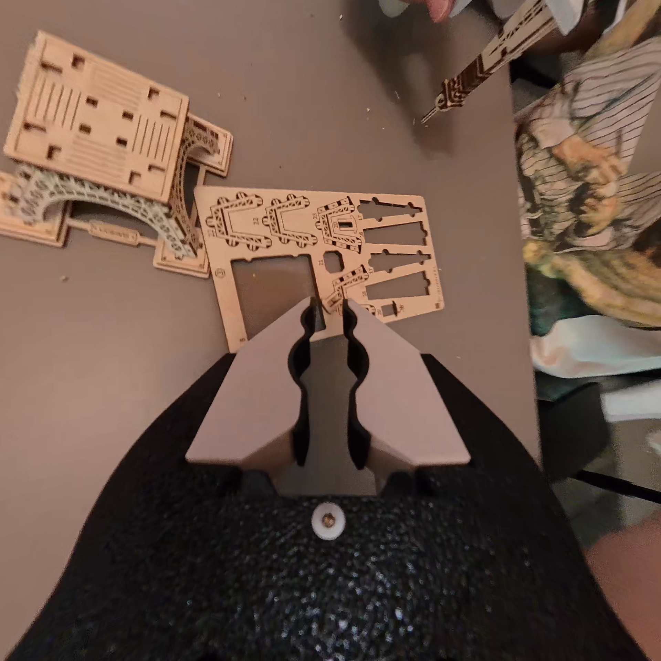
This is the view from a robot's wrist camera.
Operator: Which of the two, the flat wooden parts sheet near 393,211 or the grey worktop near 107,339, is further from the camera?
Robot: flat wooden parts sheet
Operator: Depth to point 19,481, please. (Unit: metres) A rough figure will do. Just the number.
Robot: 0.11
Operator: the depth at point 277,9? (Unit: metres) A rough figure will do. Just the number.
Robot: 0.18
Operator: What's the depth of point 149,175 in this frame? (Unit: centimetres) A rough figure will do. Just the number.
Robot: 11
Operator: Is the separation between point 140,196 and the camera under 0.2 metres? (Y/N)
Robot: Y
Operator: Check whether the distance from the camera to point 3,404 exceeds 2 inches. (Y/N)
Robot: Y
